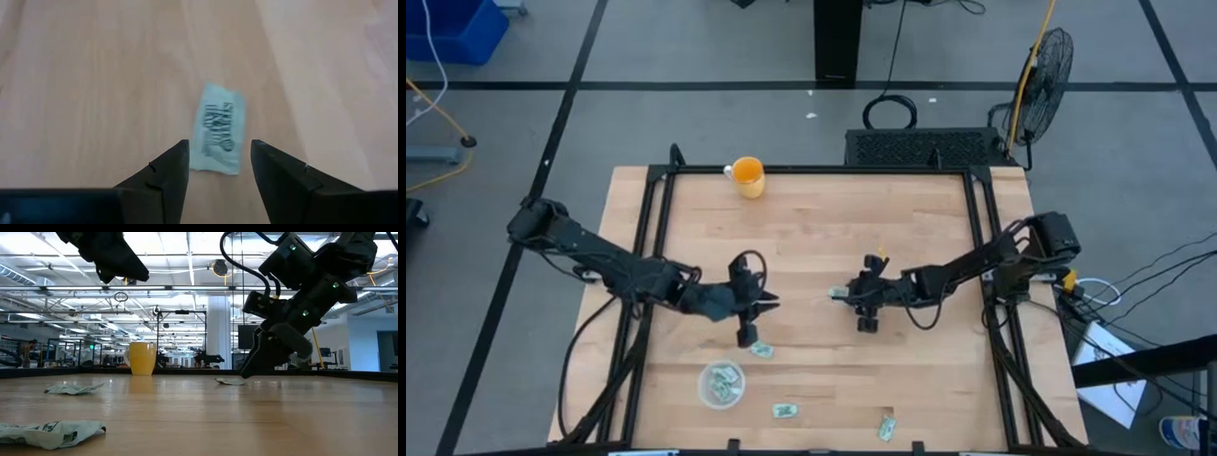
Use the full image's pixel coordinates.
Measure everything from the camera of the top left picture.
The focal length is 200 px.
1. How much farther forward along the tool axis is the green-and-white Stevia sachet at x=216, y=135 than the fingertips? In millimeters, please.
20
